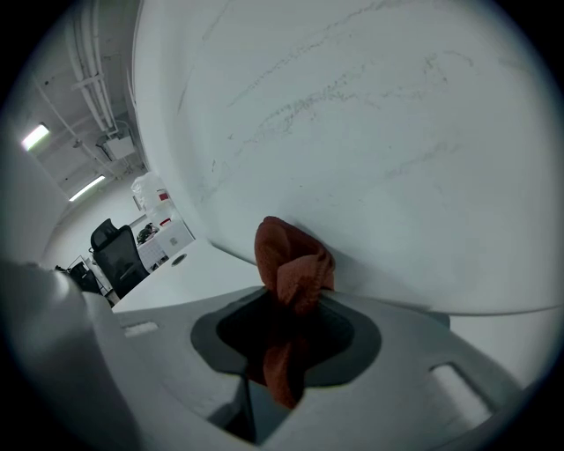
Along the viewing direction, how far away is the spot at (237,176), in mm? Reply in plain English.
The spot at (237,176) has a depth from the camera of 146 mm.
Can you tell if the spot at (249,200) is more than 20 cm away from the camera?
No
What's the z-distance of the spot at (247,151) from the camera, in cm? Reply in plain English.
The depth of the spot at (247,151) is 11.6 cm.
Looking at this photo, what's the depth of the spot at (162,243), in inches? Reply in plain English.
The z-distance from the camera to the spot at (162,243) is 36.2 in.
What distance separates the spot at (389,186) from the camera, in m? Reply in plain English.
The spot at (389,186) appears at a camera distance of 0.060 m.
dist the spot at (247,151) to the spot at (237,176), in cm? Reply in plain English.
The real-world distance between the spot at (247,151) and the spot at (237,176) is approximately 3.8 cm.
